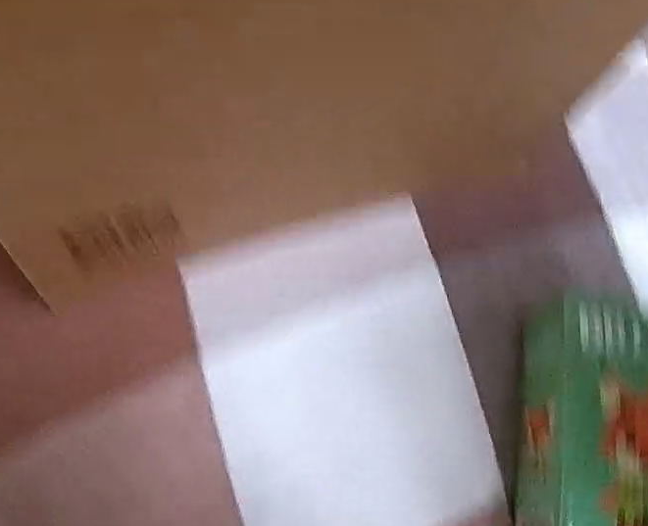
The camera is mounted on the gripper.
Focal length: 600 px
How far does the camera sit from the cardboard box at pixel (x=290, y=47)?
about 5.7 inches
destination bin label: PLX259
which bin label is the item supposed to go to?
it should go to the bin labelled PLX259.
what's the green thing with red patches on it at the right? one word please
box
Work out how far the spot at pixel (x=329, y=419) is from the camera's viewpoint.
about 8.8 inches
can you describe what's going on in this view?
it's a blurry close-up of a few things on a dull pinkish-brown surface. a big brown cardboard piece fills the top, with a plain white rectangular item below it and another white one at the right edge. a green box with red patches sits in the lower right corner.
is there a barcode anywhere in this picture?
yes, there's a blurry one on a brown surface at the left.
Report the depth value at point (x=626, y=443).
about 7.8 inches
